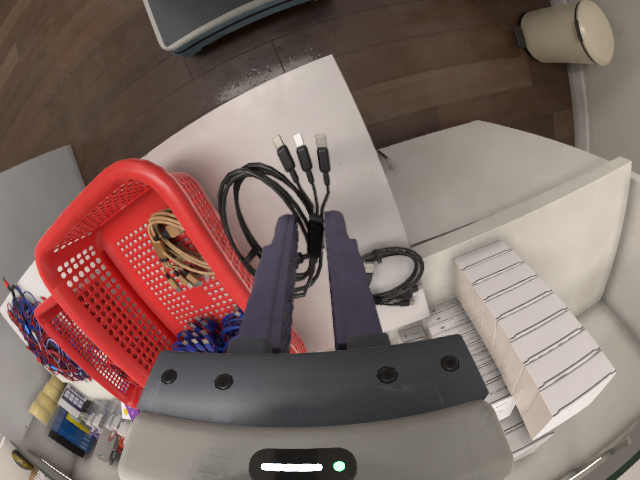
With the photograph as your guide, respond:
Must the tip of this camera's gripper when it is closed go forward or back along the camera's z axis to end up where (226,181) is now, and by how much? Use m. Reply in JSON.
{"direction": "back", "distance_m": 0.024}

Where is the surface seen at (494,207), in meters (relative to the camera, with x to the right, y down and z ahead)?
(0.284, -0.053, 0.379)

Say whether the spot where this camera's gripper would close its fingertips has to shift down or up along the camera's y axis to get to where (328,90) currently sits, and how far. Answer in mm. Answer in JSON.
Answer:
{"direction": "up", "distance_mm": 129}

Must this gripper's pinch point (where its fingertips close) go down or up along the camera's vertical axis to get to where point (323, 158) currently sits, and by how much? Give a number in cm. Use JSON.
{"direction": "up", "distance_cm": 3.5}

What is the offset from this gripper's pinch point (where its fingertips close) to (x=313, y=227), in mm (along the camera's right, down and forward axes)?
(2, 2, -11)

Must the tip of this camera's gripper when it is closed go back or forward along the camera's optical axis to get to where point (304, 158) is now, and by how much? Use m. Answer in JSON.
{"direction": "back", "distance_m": 0.025}

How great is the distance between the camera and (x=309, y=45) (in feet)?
2.55

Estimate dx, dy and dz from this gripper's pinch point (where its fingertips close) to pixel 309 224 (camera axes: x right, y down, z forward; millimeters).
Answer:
(-1, 0, -11)

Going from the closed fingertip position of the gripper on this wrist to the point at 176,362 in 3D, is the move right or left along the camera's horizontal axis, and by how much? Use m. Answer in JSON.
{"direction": "left", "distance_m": 0.031}

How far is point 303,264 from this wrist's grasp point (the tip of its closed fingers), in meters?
0.15

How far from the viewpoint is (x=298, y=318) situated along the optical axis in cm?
36.0

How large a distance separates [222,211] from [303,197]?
0.157 ft

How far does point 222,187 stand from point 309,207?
5.2cm

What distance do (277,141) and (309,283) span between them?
92mm

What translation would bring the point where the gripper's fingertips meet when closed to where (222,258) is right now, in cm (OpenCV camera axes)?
(-6.8, 2.3, 2.8)

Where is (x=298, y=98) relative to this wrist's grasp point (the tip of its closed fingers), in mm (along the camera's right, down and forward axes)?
(-14, -122, 61)

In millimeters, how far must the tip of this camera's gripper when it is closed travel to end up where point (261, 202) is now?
127

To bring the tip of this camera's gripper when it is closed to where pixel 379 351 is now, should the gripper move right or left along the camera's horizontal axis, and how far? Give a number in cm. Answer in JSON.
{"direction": "right", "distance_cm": 2.0}

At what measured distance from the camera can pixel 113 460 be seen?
46.7cm

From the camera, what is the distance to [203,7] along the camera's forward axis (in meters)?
0.52
